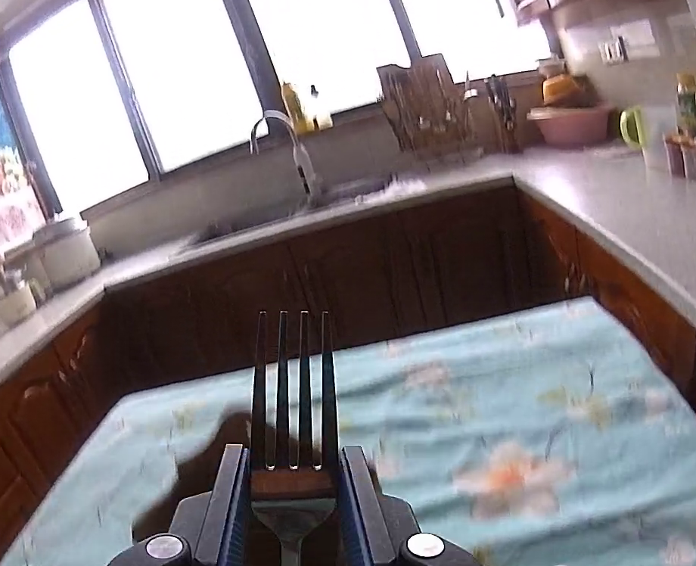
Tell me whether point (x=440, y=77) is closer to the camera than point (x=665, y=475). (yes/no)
no
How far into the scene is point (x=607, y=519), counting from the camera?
~0.29 m
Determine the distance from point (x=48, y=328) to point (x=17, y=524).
~0.61 m
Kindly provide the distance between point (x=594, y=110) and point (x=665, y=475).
~1.48 m
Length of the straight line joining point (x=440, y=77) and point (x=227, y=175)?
~0.97 m
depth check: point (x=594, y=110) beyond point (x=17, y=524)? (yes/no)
yes
